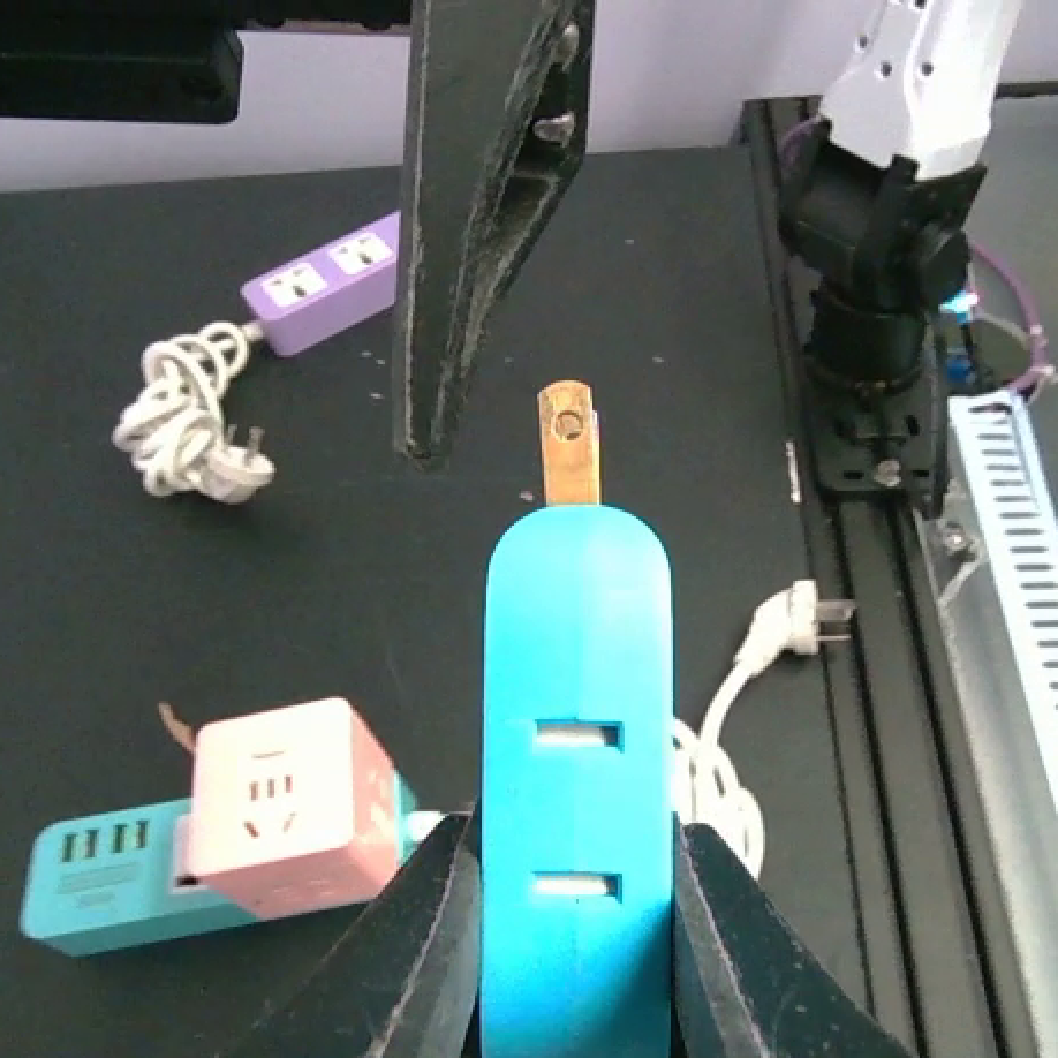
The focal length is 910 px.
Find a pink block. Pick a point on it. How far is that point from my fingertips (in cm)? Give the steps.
Where the fingertips would meet: pixel (577, 872), depth ≈ 9.6 cm
Pink block: pixel (296, 819), depth ≈ 31.8 cm
Forward = object depth − fingertip depth = 31.8 − 9.6 = 22.2 cm
Right of the fingertips ≈ -9.8 cm
Down from the fingertips ≈ 5.8 cm
Distance = √(forward² + right² + down²) = √(22.2² + (-9.8)² + 5.8²) = 25.0 cm
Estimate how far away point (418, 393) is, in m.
0.127
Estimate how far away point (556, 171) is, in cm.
15.8
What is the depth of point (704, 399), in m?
0.542
